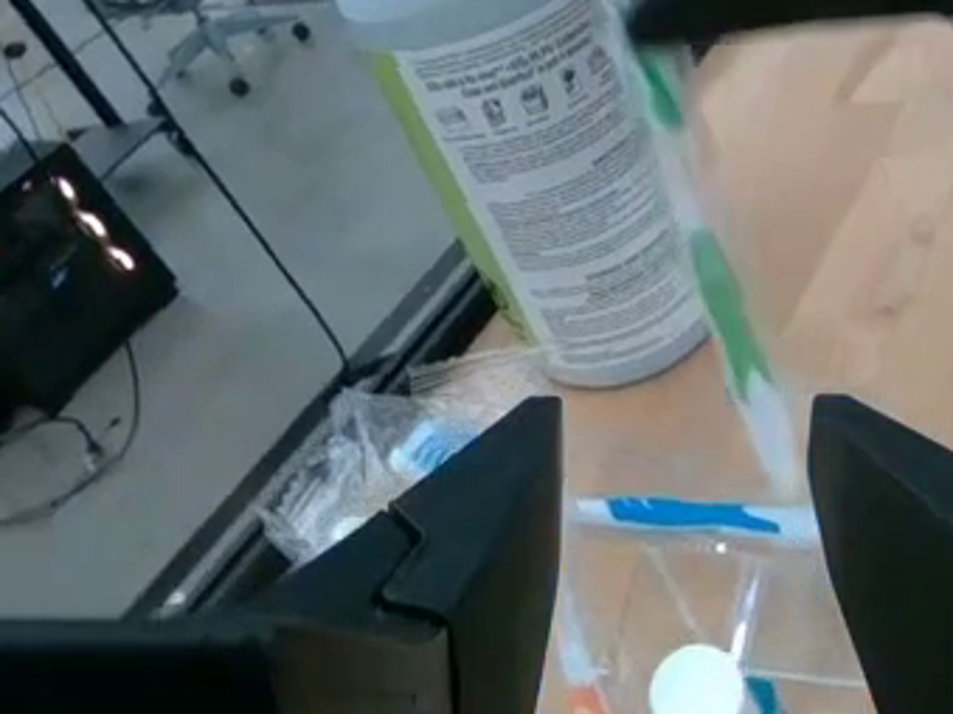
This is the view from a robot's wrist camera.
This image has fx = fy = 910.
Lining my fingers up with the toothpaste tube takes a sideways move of 1.5 centimeters right.
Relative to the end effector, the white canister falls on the left.
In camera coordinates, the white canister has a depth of 33.2 centimeters.
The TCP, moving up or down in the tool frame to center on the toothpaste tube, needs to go 10.9 centimeters down.
